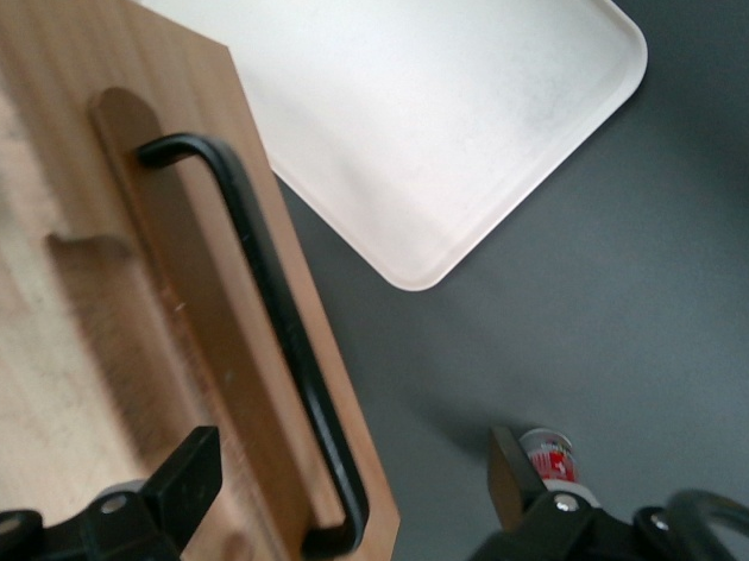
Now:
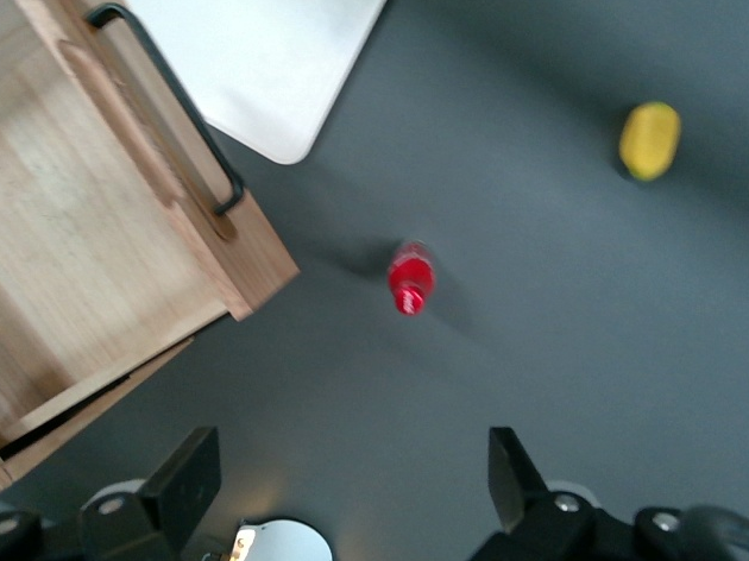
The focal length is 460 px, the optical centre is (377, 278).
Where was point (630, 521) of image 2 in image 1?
on the gripper
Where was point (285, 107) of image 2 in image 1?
[424, 211]
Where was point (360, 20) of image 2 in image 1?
[575, 118]
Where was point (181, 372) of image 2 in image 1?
hidden
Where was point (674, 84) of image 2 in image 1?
out of view
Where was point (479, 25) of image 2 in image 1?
out of view
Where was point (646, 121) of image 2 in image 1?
out of view
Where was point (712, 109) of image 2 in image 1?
out of view
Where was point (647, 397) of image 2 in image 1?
out of view
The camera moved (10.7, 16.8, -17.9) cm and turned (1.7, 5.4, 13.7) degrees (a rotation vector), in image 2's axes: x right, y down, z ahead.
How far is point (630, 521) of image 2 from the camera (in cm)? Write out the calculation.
Same point in image 1: it moves with the camera, so can't triangulate
Depth by eye ≈ 70.1 cm
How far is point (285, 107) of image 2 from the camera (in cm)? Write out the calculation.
Same point in image 1: (424, 211)
Lens distortion: small
With the camera's turn undone = (424, 211) rotated by (-1.7, -5.4, -13.7) degrees = (365, 221)
Parallax in y = 221 − 107 = 114 px
Pixels from centre = 221 − 278 = -57 px
Depth = (focal length × move down − pixels from centre × move ahead) / parallax = (460 × 16.8 − (-57) × (-17.9)) / 114 = (7728 − 1020.3) / 114 = 6707.7 / 114 = 58.8 cm
